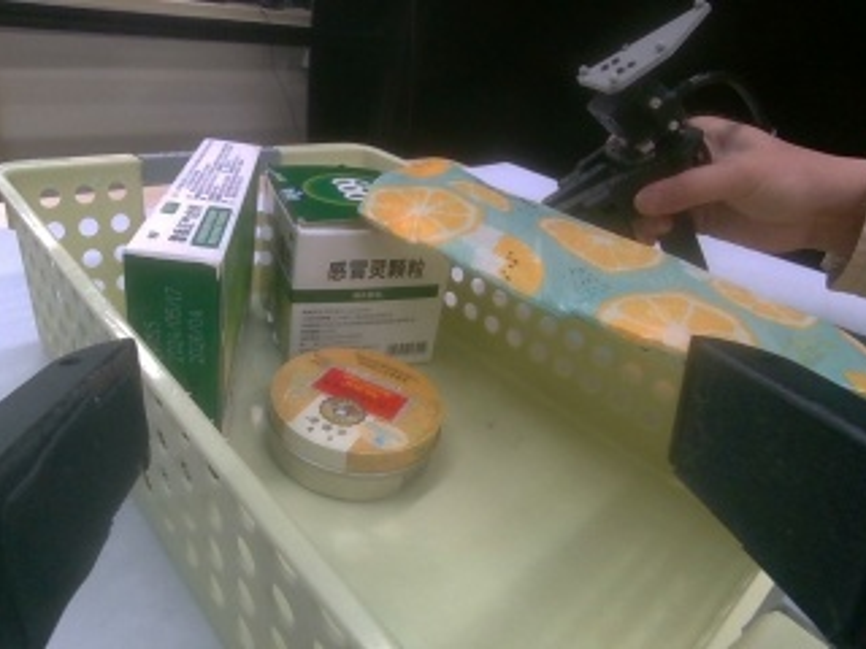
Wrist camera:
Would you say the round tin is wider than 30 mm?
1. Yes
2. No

1

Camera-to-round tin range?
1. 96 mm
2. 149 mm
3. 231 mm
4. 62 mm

3

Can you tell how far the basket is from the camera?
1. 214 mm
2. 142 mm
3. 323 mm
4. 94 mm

1

